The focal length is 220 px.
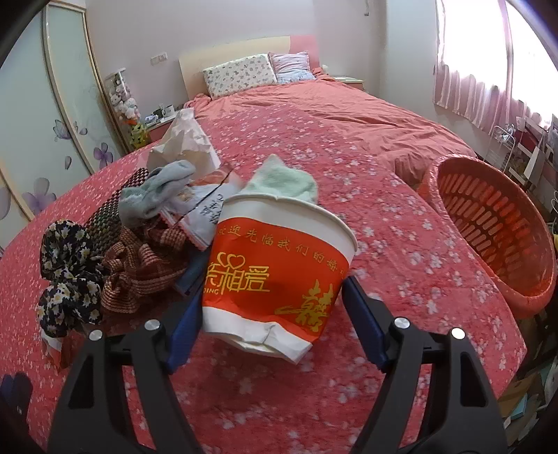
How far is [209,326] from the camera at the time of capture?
88 mm

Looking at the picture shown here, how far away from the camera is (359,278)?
137 mm

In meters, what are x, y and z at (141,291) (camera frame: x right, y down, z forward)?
(-0.084, 0.039, 0.109)

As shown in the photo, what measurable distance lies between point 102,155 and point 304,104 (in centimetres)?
176.1

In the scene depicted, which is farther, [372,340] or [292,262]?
[292,262]

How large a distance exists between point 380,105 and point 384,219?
4.672 ft

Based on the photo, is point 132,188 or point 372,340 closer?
point 372,340

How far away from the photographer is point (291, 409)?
0.086 m

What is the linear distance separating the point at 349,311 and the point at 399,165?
2.397ft

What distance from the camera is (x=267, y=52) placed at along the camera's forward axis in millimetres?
1681

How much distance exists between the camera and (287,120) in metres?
0.347

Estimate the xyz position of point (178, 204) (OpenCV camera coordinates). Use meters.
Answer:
(-0.068, -0.017, 0.136)

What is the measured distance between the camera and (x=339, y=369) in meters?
0.099

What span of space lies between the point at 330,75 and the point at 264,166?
278.6 centimetres

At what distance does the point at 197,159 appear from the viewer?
0.701 feet

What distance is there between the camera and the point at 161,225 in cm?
12.9

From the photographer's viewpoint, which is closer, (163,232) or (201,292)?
(201,292)

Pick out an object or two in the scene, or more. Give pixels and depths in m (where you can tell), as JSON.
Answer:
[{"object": "basket", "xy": [495, 227]}, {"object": "tipped paper cup", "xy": [279, 276], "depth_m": 0.101}]
